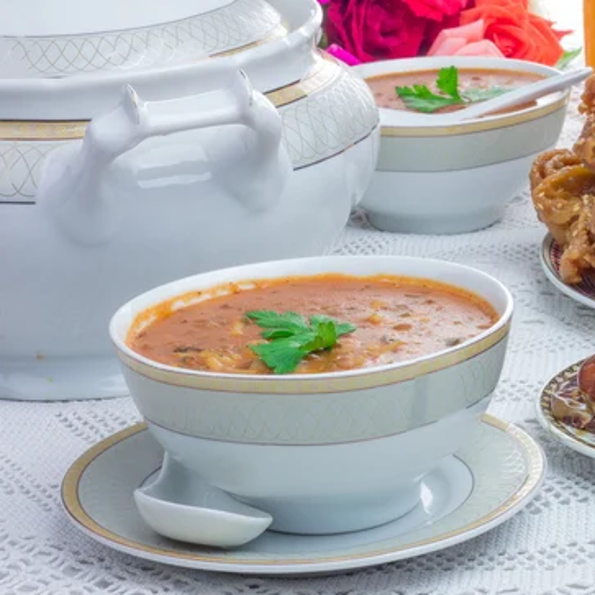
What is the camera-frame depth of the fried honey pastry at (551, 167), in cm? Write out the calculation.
Opposite edges: (529, 186), (578, 157)
Actual size parallel to the image plane ≈ 2.5 cm
Size in the image = √((578 − 529)² + (186 − 157)²) = 57 px
Focal length ≈ 2660 px
Distance from the camera = focal length × actual size ÷ size in the image = 2660 × 2.5 ÷ 57 = 116.7 cm
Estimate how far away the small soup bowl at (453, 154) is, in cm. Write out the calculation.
Opposite edges: (372, 93), (570, 93)
Actual size parallel to the image plane ≈ 9.0 cm
Size in the image = 570 − 372 = 198 px
Distance from the camera = focal length × actual size ÷ size in the image = 2660 × 9.0 ÷ 198 = 120.9 cm
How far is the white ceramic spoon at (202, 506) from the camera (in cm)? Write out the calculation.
Opposite edges: (145, 483), (247, 543)
Actual size parallel to the image plane ≈ 3.8 cm
Size in the image = √((247 − 145)² + (543 − 483)²) = 118 px
Distance from the camera = focal length × actual size ÷ size in the image = 2660 × 3.8 ÷ 118 = 85.7 cm
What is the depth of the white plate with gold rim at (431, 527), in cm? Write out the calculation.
Opposite edges: (61, 500), (539, 488)
Actual size parallel to the image plane ≈ 16.0 cm
Size in the image = √((539 − 61)² + (500 − 488)²) = 478 px
Distance from the camera = focal length × actual size ÷ size in the image = 2660 × 16.0 ÷ 478 = 89.0 cm
